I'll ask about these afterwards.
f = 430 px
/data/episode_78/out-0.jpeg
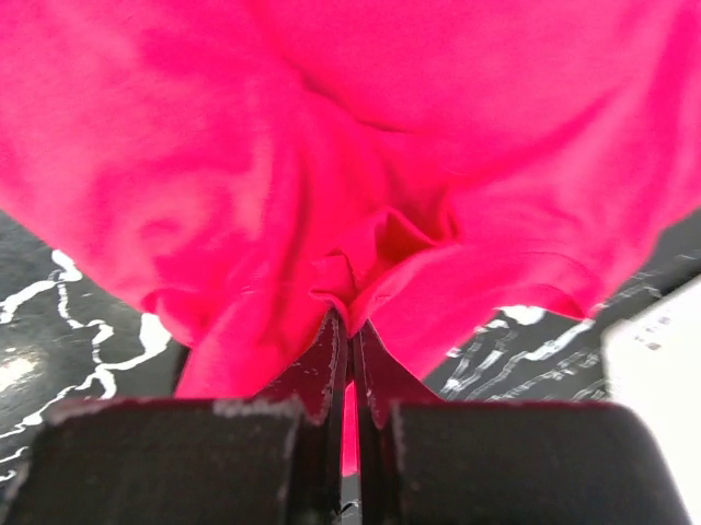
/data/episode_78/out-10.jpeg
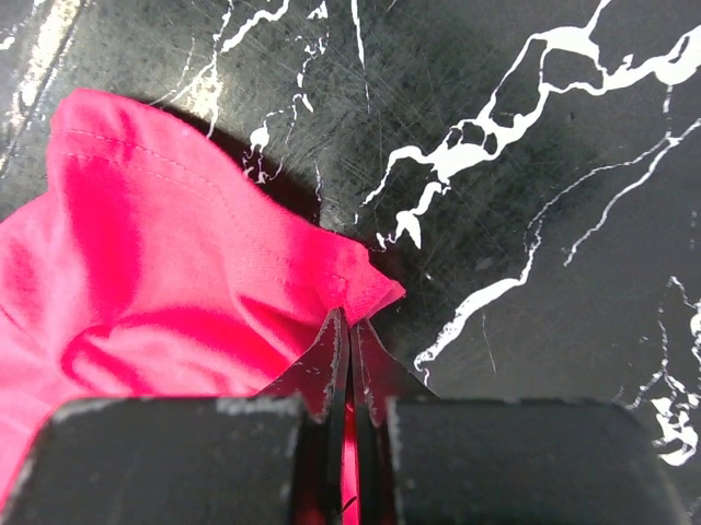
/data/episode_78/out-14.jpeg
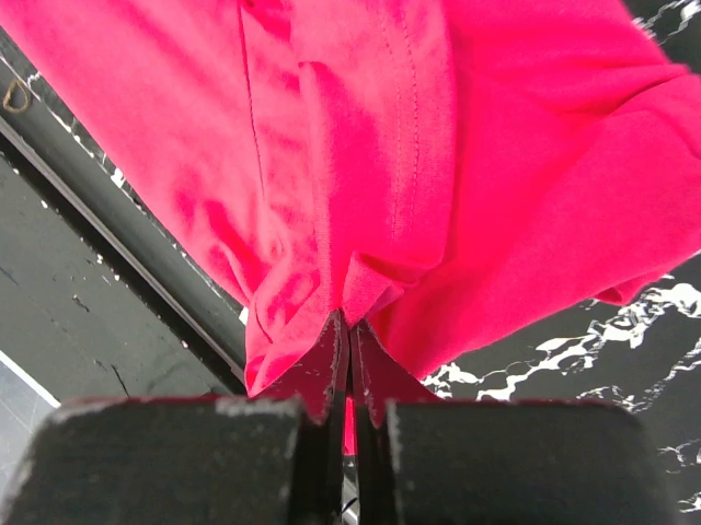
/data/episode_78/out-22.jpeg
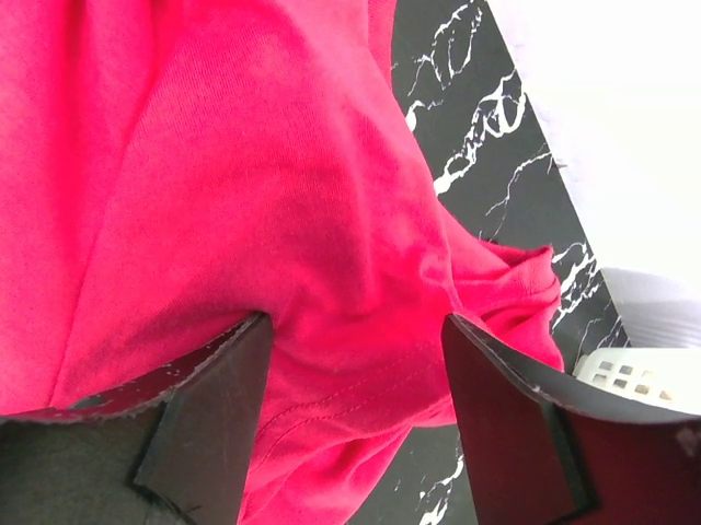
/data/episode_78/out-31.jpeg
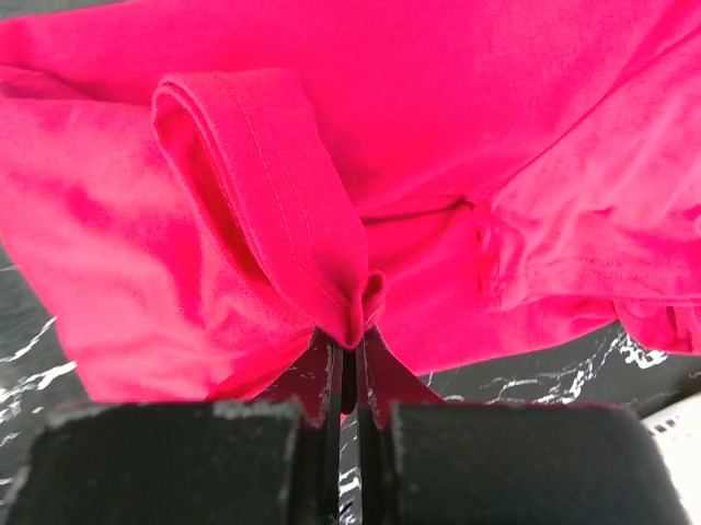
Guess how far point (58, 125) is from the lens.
Approximately 15.0 cm.
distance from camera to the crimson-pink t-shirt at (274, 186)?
It's 12.6 cm away.
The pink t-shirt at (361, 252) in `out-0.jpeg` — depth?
Looks like 16.8 cm.
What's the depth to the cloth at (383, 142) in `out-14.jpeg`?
Maybe 14.9 cm.
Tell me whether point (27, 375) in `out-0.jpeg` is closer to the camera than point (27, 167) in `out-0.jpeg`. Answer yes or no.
No
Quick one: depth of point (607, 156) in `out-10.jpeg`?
Close to 13.3 cm.
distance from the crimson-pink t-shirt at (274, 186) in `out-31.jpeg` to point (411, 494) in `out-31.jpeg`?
approx 10.7 cm
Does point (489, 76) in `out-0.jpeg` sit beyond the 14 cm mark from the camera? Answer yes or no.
Yes
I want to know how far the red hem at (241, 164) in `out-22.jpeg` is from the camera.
About 11.7 cm.
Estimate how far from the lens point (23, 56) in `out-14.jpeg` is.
The camera is 21.4 cm from point (23, 56) in `out-14.jpeg`.
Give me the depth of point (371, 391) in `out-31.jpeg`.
I'd say 8.2 cm.
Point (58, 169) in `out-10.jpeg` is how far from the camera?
Close to 13.4 cm.
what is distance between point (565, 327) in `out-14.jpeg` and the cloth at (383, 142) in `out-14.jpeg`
15.1 cm or so.
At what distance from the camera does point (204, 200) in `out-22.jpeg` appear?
Maybe 11.6 cm.
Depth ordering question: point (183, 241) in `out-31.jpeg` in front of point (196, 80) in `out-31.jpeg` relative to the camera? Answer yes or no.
No
